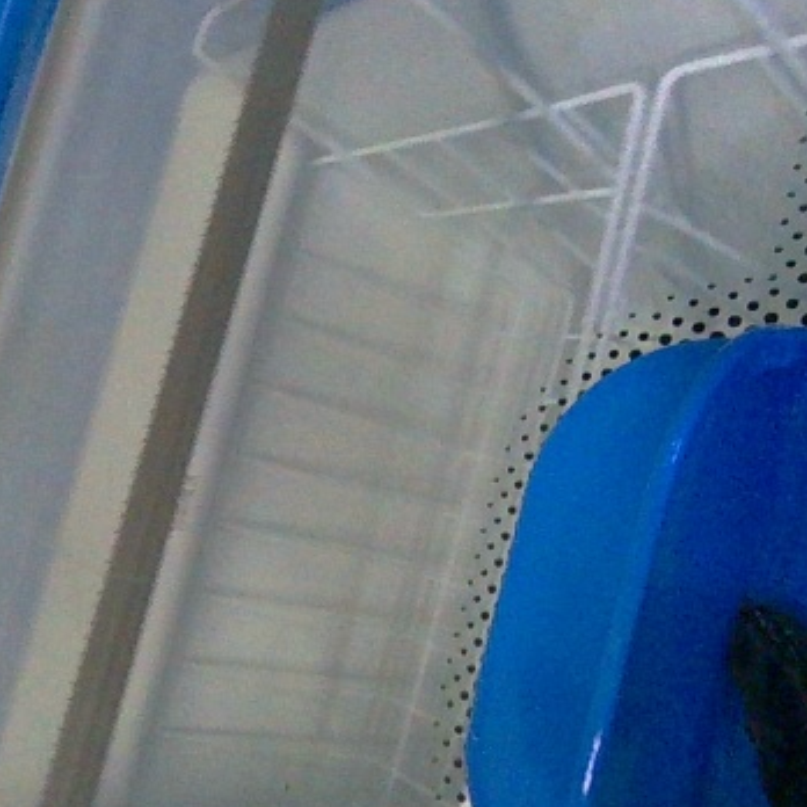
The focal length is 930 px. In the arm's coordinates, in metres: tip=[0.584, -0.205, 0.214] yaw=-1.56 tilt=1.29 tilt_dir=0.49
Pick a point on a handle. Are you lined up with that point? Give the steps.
Handle: at (694, 636)
Where the gripper would land if it went straight down: (461, 659)
Gap right in the image ≈ 0.024 m
Gap up in the image ≈ -0.001 m
Image right, in the arm's axes = (cos(yaw), sin(yaw)) = (cos(-1.56), sin(-1.56)) = (0.011, -1.000)
Image up, in the arm's axes = (-sin(yaw), cos(yaw)) = (1.000, 0.011)
Move = gap right × image right + gap up × image up = 0.024 × (0.011, -1.000) + (-0.001) × (1.000, 0.011) = (-0.001, -0.024) m
New position = tip + move = (0.584, -0.205) + (-0.001, -0.024) = (0.583, -0.229) m
Length of the move = √((-0.001)² + (-0.024)²) = 0.024 m
Lined up (within 0.02 m)? 0.024 ≥ 0.02, so no
